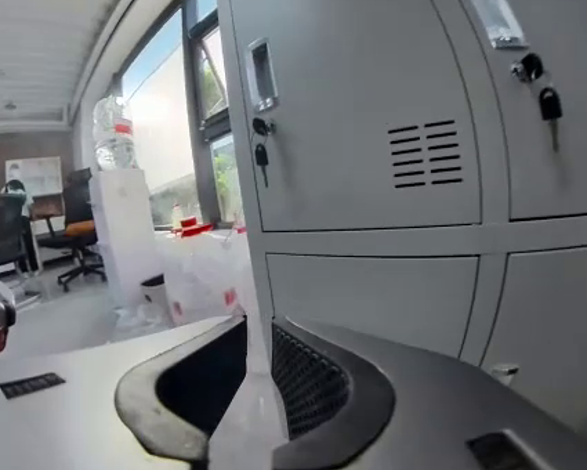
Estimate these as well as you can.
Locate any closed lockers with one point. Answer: 362,93
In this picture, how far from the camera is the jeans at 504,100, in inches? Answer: jeans not found
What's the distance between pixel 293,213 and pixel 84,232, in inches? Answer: 96.7in
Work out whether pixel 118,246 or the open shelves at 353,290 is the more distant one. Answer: not found
